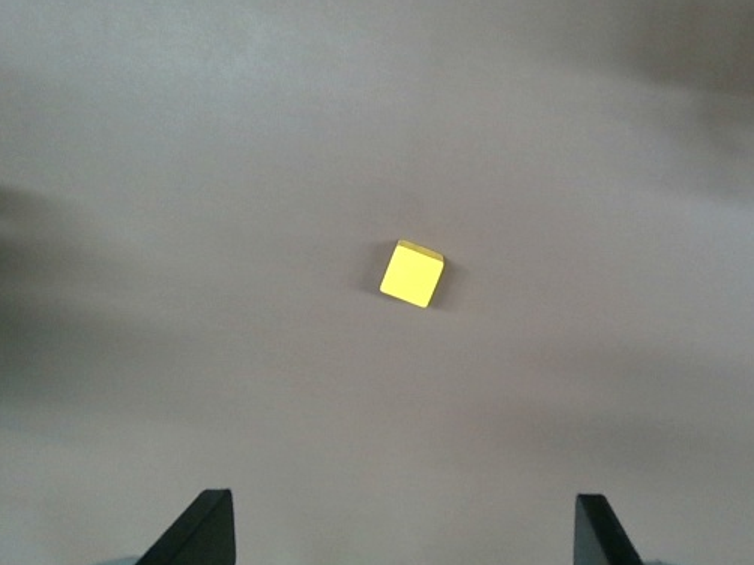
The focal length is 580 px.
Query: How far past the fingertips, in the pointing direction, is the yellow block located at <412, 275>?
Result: 41.1 cm.
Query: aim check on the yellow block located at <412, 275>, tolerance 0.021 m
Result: No.
